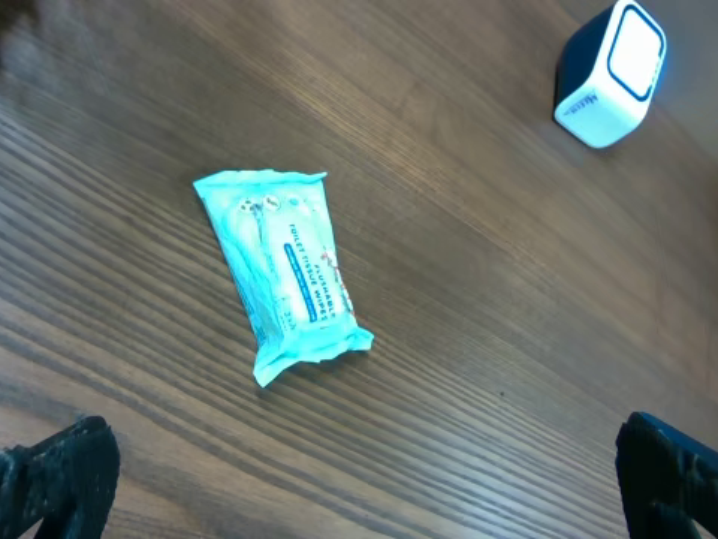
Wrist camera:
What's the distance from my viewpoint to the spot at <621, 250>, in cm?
About 52.4 centimeters.
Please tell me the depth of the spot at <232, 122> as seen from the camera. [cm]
About 32.1 centimeters.
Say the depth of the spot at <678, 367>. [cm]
About 52.5 centimeters.
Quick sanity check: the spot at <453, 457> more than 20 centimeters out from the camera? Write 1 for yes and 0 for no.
1
